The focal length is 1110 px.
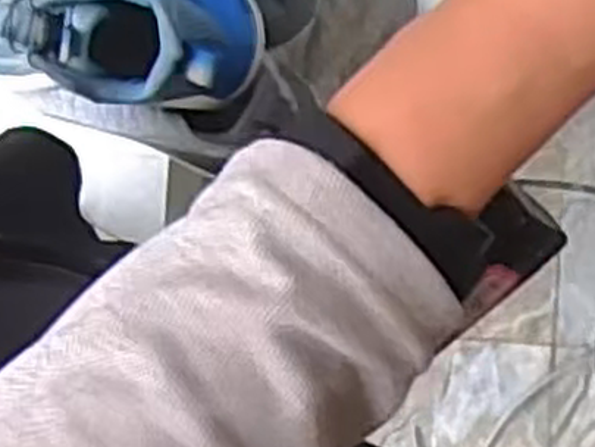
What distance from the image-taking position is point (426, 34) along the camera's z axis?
11.50 inches

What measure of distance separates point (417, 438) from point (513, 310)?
0.434ft

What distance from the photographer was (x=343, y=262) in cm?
26.9

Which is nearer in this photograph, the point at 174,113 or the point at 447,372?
the point at 174,113

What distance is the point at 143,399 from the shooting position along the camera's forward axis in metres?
0.264

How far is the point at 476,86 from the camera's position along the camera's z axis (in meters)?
0.277

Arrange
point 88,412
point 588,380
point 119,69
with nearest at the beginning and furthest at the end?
point 88,412 < point 119,69 < point 588,380

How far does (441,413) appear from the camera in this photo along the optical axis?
3.042 ft

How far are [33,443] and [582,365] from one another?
71.1 cm

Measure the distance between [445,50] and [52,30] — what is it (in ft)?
1.417

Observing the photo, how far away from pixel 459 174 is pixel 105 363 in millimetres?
99

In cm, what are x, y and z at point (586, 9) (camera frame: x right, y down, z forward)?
(7.3, -5.4, 28.0)

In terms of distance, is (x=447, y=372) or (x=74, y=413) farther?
(x=447, y=372)

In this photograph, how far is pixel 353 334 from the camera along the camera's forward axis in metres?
0.274

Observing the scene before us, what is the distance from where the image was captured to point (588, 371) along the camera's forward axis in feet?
2.996

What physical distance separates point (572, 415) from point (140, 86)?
462 mm

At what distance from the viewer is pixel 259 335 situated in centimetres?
26.6

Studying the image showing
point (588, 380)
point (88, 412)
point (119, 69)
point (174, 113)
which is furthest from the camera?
point (588, 380)

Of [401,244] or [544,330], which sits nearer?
[401,244]

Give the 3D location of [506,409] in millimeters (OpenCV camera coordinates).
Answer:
(171, 152, 921)

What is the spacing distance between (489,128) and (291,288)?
0.064 meters

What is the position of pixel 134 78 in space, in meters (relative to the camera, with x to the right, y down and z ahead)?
(-0.100, -0.089, 0.679)

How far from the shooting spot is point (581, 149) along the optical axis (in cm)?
90.8
